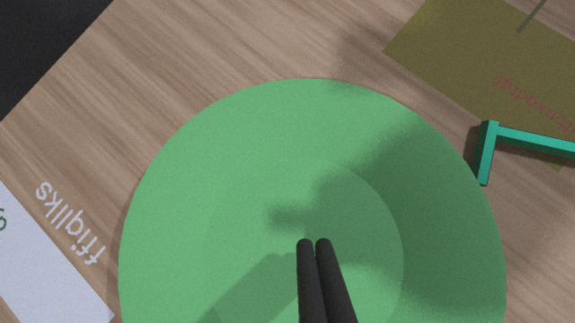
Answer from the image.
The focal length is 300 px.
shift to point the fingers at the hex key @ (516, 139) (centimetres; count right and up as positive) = [10, 6]
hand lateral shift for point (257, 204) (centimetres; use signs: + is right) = -3
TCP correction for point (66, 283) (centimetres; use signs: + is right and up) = [-14, -3]
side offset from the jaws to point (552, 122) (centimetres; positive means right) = 12
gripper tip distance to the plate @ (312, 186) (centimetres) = 4
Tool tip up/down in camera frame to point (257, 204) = up
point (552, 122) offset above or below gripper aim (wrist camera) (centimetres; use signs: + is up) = 6
